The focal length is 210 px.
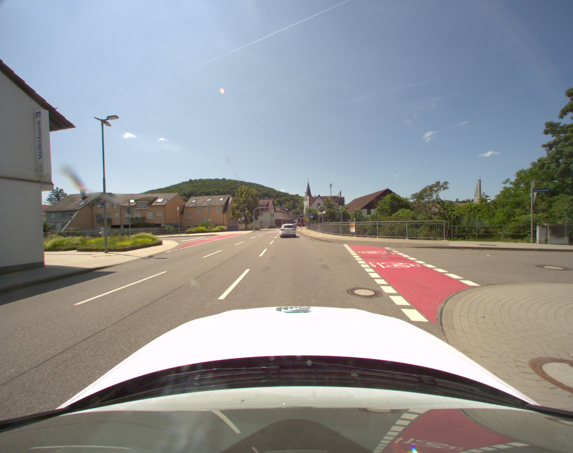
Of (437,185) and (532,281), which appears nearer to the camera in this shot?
(532,281)

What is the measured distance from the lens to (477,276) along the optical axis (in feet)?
20.1

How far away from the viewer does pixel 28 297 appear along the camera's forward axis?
202 inches

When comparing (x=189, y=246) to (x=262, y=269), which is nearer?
(x=262, y=269)

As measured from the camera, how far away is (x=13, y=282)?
6.24 meters

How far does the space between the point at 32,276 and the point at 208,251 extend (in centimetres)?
690

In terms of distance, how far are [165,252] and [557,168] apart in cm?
2407

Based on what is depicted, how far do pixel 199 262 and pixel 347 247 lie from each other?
841 cm

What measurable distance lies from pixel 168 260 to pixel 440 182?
18740 mm

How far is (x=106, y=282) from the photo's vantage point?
6333 millimetres

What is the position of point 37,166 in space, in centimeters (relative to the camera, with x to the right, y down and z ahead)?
(-993, -229, 843)

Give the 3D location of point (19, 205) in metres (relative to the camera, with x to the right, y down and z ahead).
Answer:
(-9.96, -0.72, 7.88)

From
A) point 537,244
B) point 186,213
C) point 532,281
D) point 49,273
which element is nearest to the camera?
point 532,281

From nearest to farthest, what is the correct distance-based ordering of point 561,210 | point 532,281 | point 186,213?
point 532,281
point 561,210
point 186,213

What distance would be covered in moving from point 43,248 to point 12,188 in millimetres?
2371

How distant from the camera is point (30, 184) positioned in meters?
8.16

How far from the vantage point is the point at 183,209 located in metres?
56.2

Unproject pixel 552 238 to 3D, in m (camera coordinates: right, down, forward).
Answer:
(14.19, 0.71, 11.61)

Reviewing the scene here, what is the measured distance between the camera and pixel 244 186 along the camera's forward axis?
177 feet

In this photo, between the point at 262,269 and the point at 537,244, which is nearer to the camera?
the point at 262,269

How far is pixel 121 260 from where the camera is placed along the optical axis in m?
10.5

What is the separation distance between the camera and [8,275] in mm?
7339

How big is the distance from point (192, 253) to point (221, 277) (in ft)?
22.2
